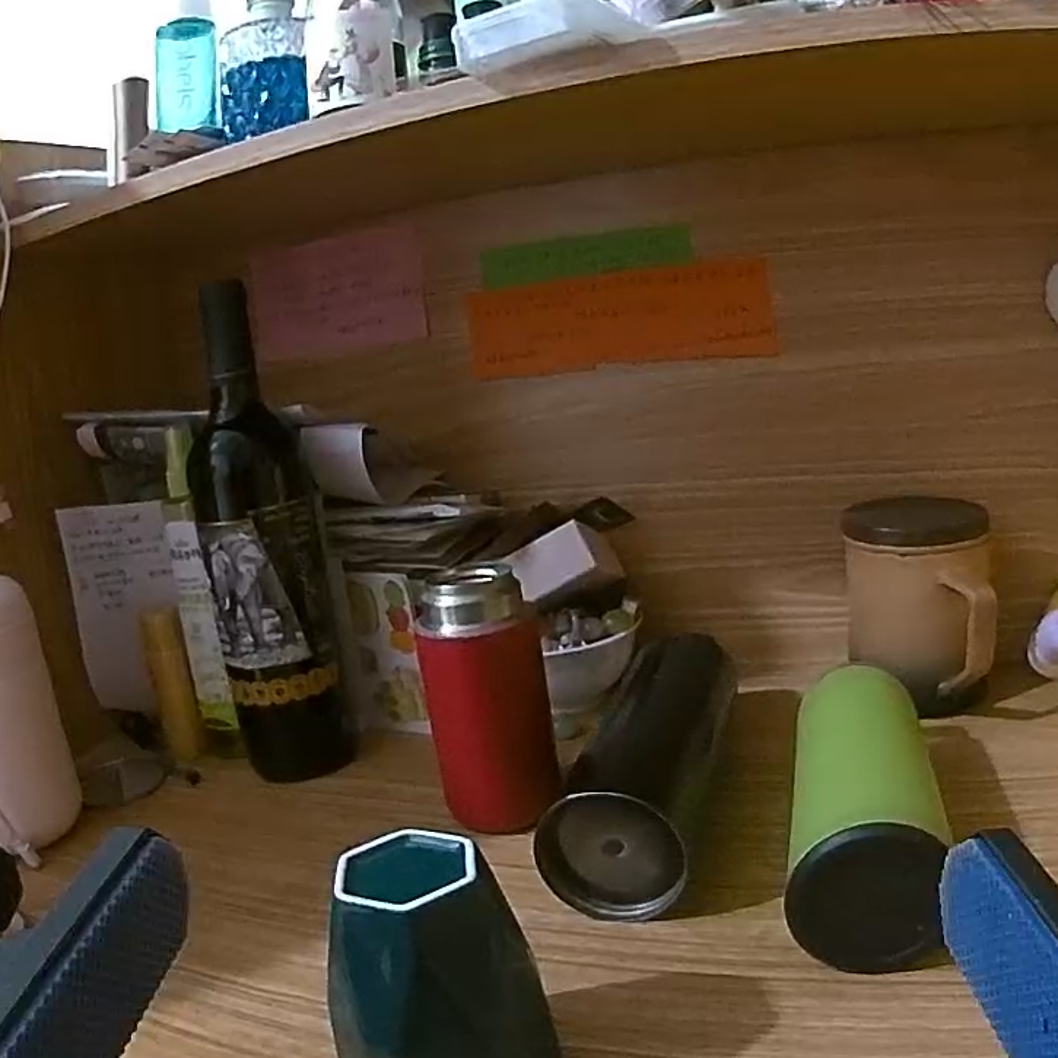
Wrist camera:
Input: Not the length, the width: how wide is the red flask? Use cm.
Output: 5.7
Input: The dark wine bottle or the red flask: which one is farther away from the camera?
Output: dark wine bottle
